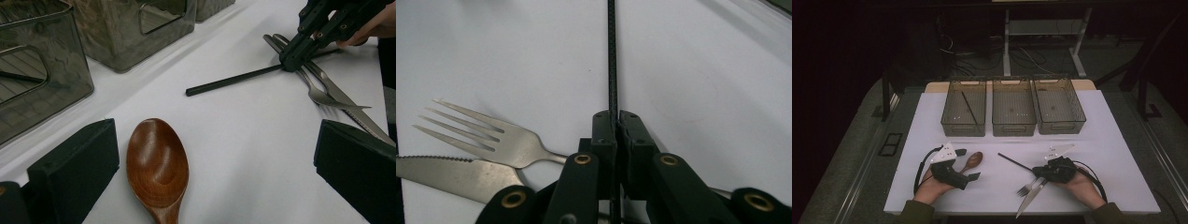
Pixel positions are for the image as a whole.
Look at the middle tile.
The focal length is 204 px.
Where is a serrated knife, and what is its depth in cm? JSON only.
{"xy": [453, 174], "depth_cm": 11.2}
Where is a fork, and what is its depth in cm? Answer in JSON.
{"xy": [491, 137], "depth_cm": 12.4}
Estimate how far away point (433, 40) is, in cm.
17.4
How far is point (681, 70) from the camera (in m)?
0.13
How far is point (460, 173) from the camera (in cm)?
11.2
